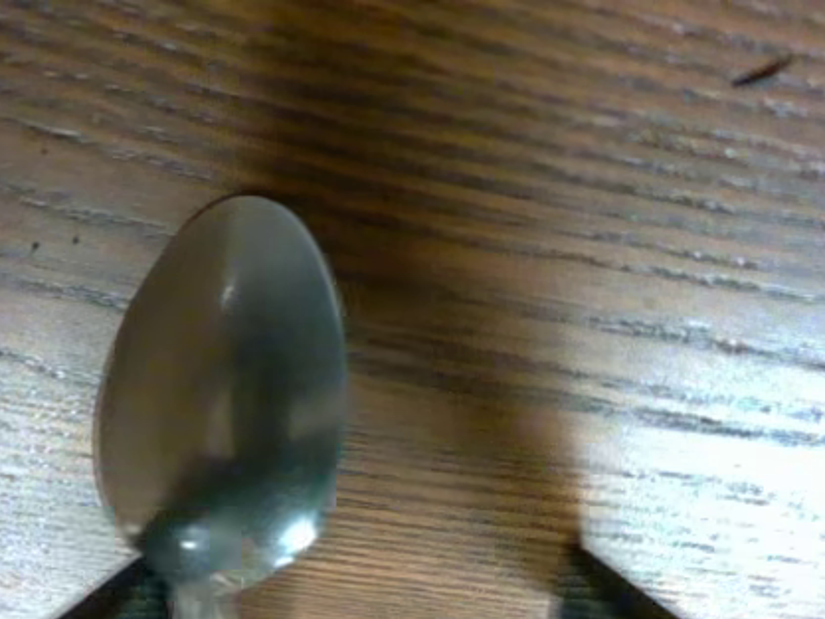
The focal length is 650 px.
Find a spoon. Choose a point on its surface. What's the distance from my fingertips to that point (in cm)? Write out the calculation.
Where the fingertips would meet: at (363, 584), depth: about 9.5 cm
Spoon: at (220, 408), depth: about 7.2 cm
Forward = object depth - fingertip depth = 7.2 - 9.5 = -2.3 cm
Right of the fingertips: about -1.6 cm
Down from the fingertips: about -2.8 cm
Distance = sqrt(forward^2 + right^2 + down^2) = sqrt((-2.3)^2 + (-1.6)^2 + (-2.8)^2) = 4.0 cm
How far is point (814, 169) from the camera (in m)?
0.065
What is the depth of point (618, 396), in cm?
8.0
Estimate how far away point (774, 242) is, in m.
0.069
